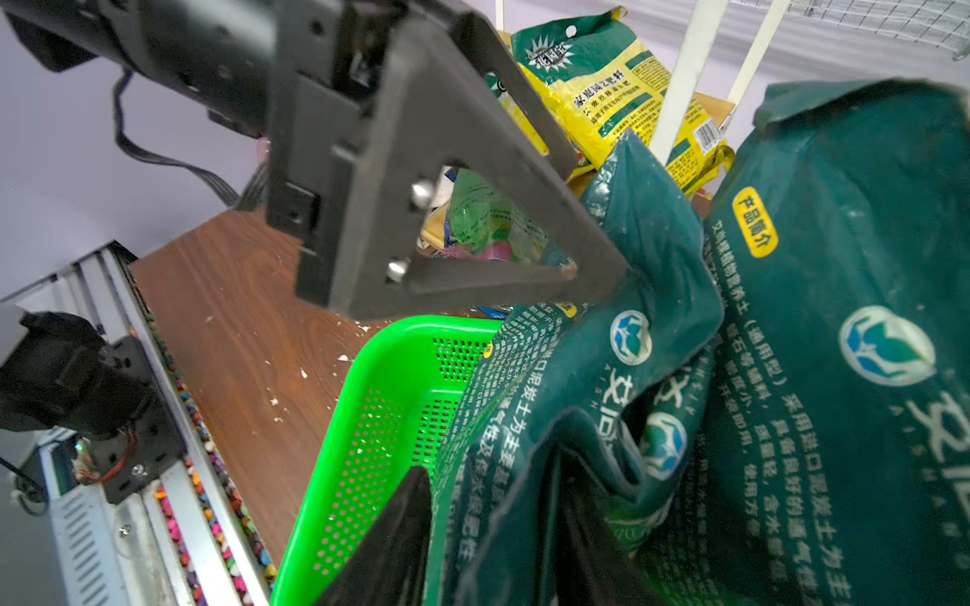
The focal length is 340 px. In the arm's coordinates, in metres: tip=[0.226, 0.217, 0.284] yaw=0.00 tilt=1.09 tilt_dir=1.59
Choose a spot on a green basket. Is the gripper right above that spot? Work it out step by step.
Green basket: at (409, 375)
Where the gripper would land: (499, 538)
Gap right in the picture ≈ -0.095 m
Gap up in the picture ≈ 0.132 m
Picture right, in the arm's axes = (cos(yaw), sin(yaw)) = (cos(0.00), sin(0.00)) = (1.000, 0.000)
Picture up, in the arm's axes = (-sin(yaw), cos(yaw)) = (0.000, 1.000)
Move = gap right × picture right + gap up × picture up = -0.095 × (1.000, 0.000) + 0.132 × (0.000, 1.000) = (-0.095, 0.132) m
Goal = tip + move = (0.226, 0.217) + (-0.095, 0.132) = (0.131, 0.349) m
Length of the move = √((-0.095)² + 0.132²) = 0.163 m
Lined up (within 0.02 m)? 0.163 ≥ 0.02, so no
